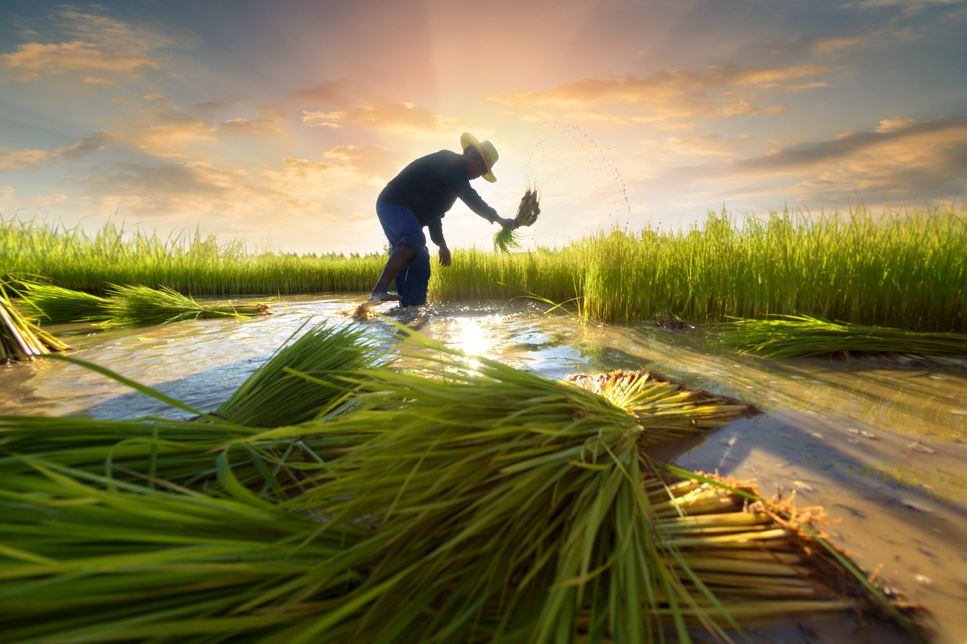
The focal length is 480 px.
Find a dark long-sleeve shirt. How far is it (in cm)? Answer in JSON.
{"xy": [435, 190], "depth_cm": 356.2}
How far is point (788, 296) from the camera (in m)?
2.426
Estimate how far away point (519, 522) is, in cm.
93.7
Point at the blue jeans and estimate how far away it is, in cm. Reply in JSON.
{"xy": [416, 240], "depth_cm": 344.0}
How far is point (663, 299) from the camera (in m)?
2.895
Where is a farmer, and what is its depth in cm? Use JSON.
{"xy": [428, 211], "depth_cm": 361.4}
